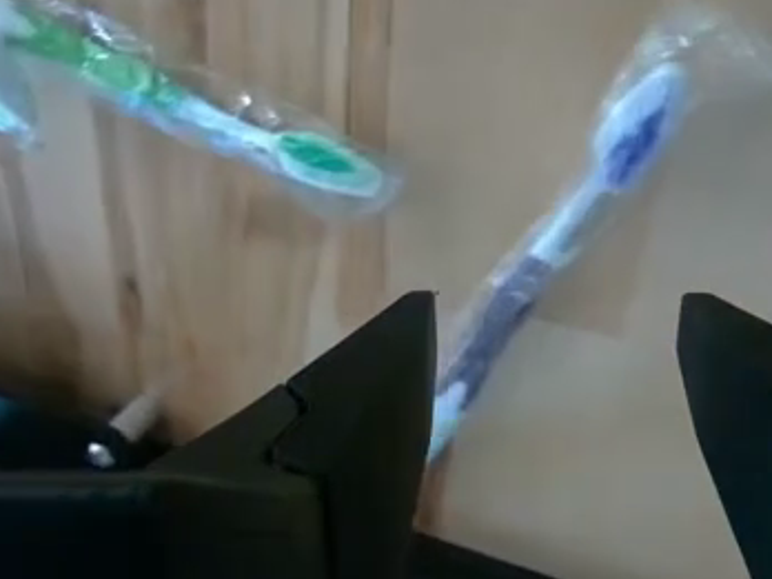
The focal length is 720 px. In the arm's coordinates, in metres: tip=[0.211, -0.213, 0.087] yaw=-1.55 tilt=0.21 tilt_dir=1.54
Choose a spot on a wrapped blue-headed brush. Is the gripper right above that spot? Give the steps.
Wrapped blue-headed brush: at (584, 209)
Spot straight below the gripper: (595, 168)
Error right in the picture ≈ -0.002 m
Error up in the picture ≈ -0.013 m
Picture right, in the arm's axes = (cos(yaw), sin(yaw)) = (cos(-1.55), sin(-1.55)) = (0.021, -1.000)
Picture up, in the arm's axes = (-sin(yaw), cos(yaw)) = (1.000, 0.021)
Move = error right * picture right + error up * picture up = -0.002 * (0.021, -1.000) + (-0.013) * (1.000, 0.021) = (-0.013, 0.002) m
Target = tip + move = (0.211, -0.213) + (-0.013, 0.002) = (0.198, -0.211) m
Length of the move = sqrt((-0.013)^2 + 0.002^2) = 0.013 m
Lined up (within 0.02 m)? 0.013 < 0.02, so yes
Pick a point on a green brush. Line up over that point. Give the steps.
Green brush: at (154, 87)
Spot straight below the gripper: (595, 168)
Error right in the picture ≈ -0.135 m
Error up in the picture ≈ 0.016 m
Picture right, in the arm's axes = (cos(yaw), sin(yaw)) = (cos(-1.55), sin(-1.55)) = (0.021, -1.000)
Picture up, in the arm's axes = (-sin(yaw), cos(yaw)) = (1.000, 0.021)
Move = error right * picture right + error up * picture up = -0.135 * (0.021, -1.000) + 0.016 * (1.000, 0.021) = (0.013, 0.135) m
Target = tip + move = (0.211, -0.213) + (0.013, 0.135) = (0.224, -0.078) m
Length of the move = sqrt(0.013^2 + 0.135^2) = 0.136 m
Lined up before moving (within 0.02 m)? 0.136 >= 0.02, so no
